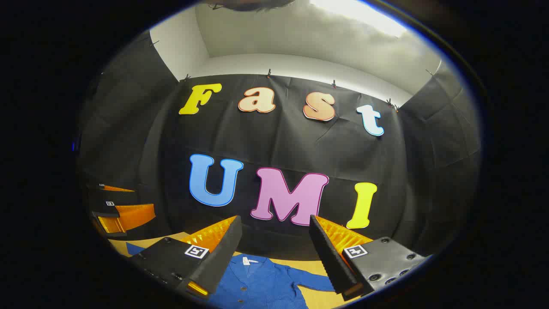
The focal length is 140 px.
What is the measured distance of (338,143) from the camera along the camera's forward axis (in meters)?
0.768

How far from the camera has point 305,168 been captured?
725 mm

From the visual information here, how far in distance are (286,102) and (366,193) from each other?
84.2cm

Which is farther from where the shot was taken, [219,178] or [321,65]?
[321,65]

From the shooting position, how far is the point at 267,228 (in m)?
0.649

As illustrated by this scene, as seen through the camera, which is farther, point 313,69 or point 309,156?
point 313,69

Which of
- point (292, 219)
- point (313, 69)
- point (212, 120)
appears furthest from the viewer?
point (313, 69)

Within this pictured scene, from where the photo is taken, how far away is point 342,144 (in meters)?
0.765

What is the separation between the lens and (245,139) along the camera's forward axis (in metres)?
0.780

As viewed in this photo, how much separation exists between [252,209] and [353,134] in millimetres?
807

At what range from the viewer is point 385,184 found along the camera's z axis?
0.681 meters

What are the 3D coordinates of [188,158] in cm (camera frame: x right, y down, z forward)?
(-54.6, 0.2, 73.8)

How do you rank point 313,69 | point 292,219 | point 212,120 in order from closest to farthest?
point 292,219 → point 212,120 → point 313,69

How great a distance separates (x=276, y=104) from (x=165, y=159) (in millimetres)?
886

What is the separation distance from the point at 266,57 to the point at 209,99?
1068 mm

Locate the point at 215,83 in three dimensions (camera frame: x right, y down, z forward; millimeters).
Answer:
(-500, -702, 906)

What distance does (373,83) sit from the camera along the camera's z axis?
123.4 centimetres

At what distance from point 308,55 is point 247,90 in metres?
1.270

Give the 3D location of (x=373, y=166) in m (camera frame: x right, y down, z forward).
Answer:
(0.633, 0.065, 0.723)

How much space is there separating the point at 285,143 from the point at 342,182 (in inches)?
16.12

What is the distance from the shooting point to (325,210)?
660 mm

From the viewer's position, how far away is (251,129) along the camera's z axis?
2.608 ft

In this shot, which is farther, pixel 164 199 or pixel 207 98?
pixel 207 98
